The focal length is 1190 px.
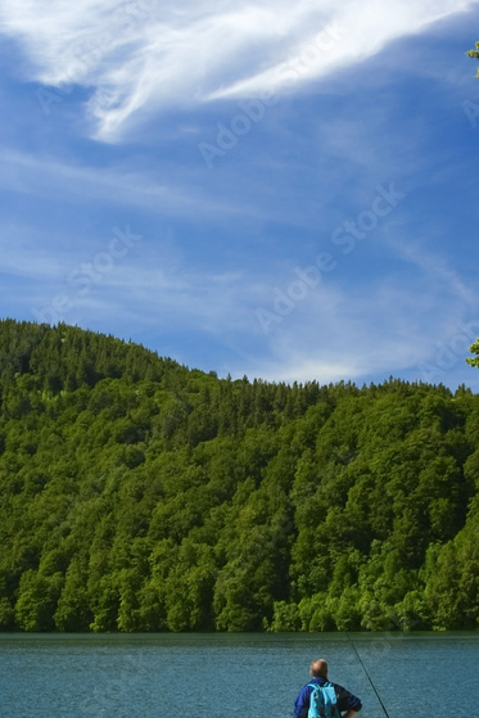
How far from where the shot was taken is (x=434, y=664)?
73522 millimetres

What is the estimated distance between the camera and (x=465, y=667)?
7068 cm

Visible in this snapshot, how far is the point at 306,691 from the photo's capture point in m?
15.6

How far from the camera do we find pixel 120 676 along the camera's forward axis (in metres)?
69.4

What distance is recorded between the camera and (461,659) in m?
77.0

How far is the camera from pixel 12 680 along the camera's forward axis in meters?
68.9

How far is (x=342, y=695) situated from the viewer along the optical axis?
15350mm

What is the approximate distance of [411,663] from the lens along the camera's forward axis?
7530cm

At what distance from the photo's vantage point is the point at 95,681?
6602cm

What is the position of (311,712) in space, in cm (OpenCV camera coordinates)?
(89, 442, 1528)

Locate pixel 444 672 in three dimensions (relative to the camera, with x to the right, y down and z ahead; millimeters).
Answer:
(11296, 17254, 67498)
